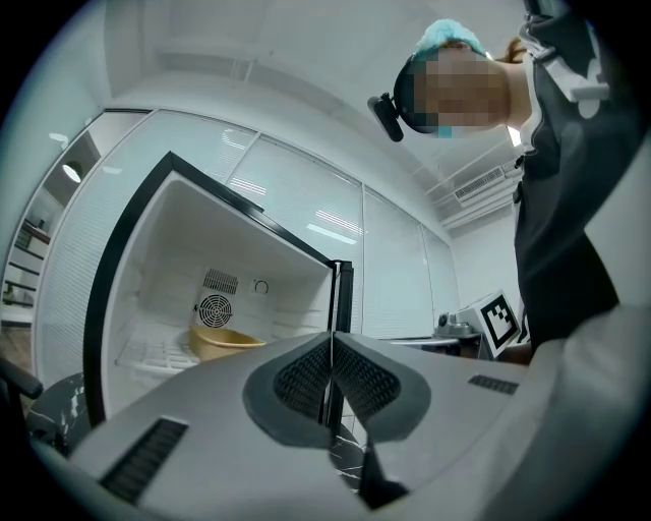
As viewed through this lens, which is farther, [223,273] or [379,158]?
[379,158]

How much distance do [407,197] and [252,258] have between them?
7.492 feet

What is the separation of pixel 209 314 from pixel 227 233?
0.21 m

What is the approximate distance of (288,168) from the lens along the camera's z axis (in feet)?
3.60

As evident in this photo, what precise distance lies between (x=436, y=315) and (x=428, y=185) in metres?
2.28

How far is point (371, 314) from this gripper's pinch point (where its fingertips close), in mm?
1075

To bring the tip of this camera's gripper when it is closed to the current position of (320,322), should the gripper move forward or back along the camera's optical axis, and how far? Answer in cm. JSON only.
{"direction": "forward", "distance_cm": 24.9}

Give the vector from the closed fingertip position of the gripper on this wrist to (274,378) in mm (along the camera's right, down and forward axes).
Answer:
(-30, -5, -58)

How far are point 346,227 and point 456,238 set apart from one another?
2844 mm

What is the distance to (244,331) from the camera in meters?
0.38

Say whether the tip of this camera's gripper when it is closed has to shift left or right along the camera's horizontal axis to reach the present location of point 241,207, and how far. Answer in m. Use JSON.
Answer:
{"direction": "left", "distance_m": 0.141}

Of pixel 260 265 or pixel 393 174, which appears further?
pixel 393 174

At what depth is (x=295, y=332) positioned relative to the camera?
383 millimetres

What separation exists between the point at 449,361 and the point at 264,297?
47.8cm

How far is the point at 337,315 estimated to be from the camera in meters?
0.36

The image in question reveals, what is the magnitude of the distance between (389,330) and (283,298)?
101.6cm

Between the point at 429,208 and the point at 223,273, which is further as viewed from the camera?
the point at 429,208

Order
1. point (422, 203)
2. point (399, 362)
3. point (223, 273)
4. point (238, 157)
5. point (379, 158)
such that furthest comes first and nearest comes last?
point (422, 203) > point (379, 158) > point (238, 157) > point (223, 273) > point (399, 362)

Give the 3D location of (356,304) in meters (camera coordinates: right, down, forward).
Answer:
(0.195, 0.312, 1.033)

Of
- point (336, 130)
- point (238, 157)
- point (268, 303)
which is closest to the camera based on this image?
point (268, 303)

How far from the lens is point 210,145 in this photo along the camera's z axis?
0.80 metres

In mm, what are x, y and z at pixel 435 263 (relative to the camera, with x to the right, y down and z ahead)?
(1513, 45, 1911)

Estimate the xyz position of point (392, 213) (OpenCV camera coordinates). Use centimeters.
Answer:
(73.2, -53.8, 165.4)

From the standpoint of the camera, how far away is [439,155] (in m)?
1.83

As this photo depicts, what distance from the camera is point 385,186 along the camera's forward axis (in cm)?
173.2

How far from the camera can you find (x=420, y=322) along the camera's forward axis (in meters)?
1.37

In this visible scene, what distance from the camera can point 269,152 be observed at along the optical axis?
1.05 m
